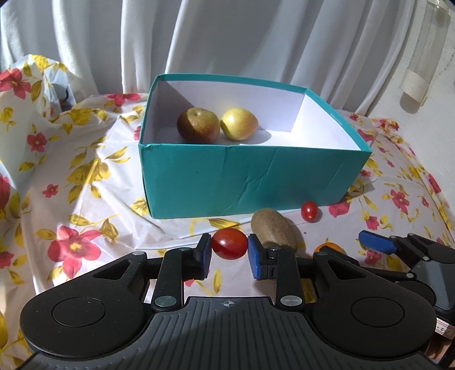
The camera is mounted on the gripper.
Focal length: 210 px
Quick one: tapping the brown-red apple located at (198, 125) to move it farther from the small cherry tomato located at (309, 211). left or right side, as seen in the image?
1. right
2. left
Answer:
1.
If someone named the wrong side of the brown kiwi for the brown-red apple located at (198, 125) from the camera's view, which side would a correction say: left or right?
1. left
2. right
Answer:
1.
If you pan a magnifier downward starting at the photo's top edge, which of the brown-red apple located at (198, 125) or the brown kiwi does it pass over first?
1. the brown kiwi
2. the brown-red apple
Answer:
2.
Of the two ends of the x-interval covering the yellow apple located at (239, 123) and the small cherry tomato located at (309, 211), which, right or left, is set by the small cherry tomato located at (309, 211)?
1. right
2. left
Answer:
1.
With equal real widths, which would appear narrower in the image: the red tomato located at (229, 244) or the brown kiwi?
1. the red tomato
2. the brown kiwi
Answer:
2.
